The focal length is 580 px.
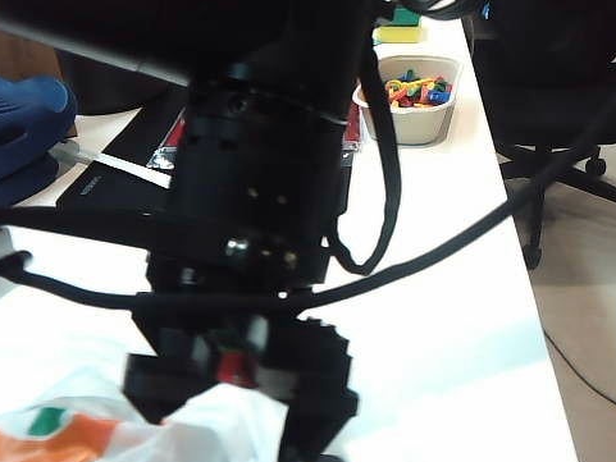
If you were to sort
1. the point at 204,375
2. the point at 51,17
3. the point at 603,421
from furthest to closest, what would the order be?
the point at 603,421 > the point at 51,17 > the point at 204,375

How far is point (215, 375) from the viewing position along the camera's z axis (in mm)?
137

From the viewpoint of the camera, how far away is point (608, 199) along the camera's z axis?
6.093 feet

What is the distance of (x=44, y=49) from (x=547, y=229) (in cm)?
162.1

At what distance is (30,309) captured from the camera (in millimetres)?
457

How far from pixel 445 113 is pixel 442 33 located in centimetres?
39.7

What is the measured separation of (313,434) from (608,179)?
2253mm

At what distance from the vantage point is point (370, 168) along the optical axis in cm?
61.5

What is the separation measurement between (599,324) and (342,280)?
4.227 feet

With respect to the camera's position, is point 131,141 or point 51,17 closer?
point 51,17

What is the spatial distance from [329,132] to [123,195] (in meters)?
0.439

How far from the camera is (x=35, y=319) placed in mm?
446

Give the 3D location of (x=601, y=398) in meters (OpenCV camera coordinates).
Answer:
(0.667, 0.382, 1.300)

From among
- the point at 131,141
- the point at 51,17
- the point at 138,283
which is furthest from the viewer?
the point at 131,141

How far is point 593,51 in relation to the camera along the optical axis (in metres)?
1.381

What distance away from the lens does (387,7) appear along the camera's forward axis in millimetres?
199

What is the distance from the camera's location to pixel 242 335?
5.72 inches

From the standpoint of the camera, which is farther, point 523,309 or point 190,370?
point 523,309

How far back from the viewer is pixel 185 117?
0.646 ft

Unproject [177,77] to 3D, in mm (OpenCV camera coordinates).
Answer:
(-41, -49, 188)

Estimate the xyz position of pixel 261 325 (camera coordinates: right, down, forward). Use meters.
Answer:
(-0.011, 0.024, 0.145)
